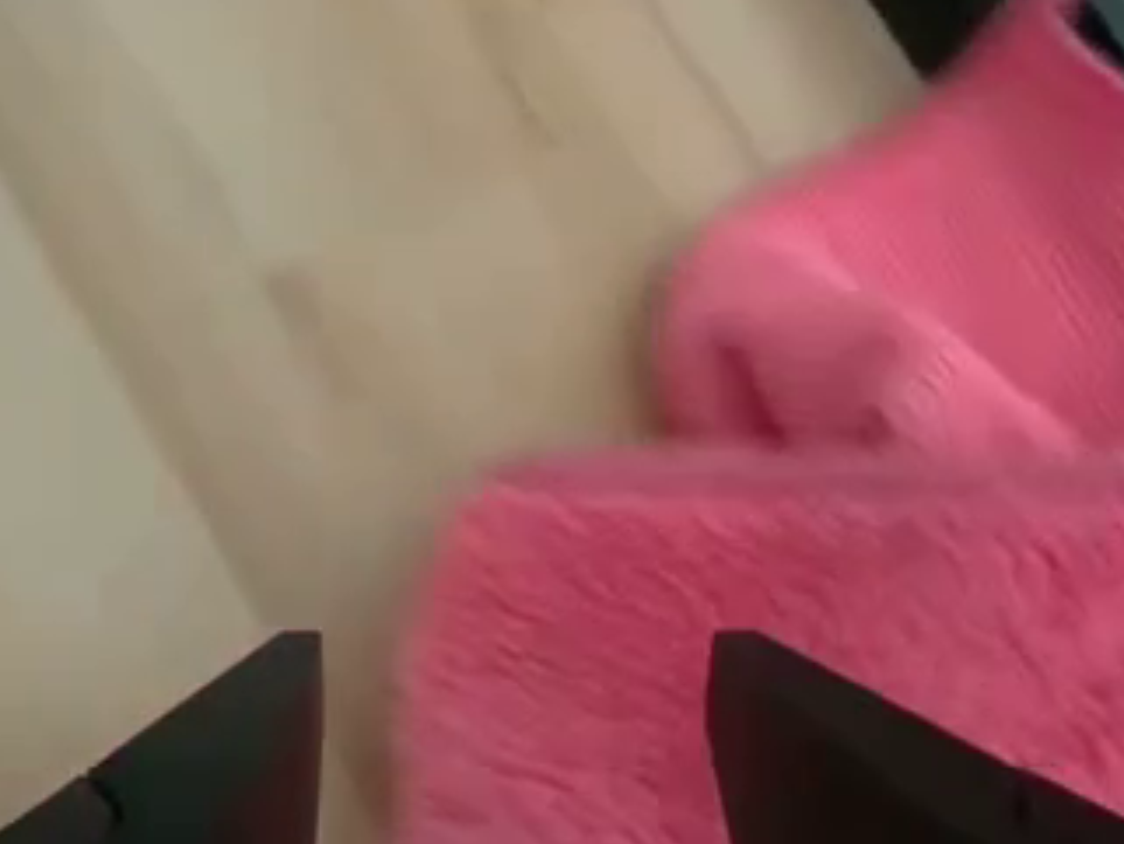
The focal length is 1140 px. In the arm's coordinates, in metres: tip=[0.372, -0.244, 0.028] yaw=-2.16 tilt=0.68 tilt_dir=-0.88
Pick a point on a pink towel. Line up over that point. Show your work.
Pink towel: pixel (961, 576)
Spot straight below the gripper: (482, 696)
Gap right in the picture ~ 0.049 m
Gap up in the picture ~ 0.013 m
Picture right, in the arm's axes = (cos(yaw), sin(yaw)) = (cos(-2.16), sin(-2.16)) = (-0.556, -0.831)
Picture up, in the arm's axes = (-sin(yaw), cos(yaw)) = (0.831, -0.556)
Move = gap right * picture right + gap up * picture up = 0.049 * (-0.556, -0.831) + 0.013 * (0.831, -0.556) = (-0.016, -0.048) m
New position = tip + move = (0.372, -0.244) + (-0.016, -0.048) = (0.356, -0.292) m
Distance to move = sqrt((-0.016)**2 + (-0.048)**2) = 0.051 m
Lined up before the move (within 0.02 m)? 0.051 >= 0.02, so no
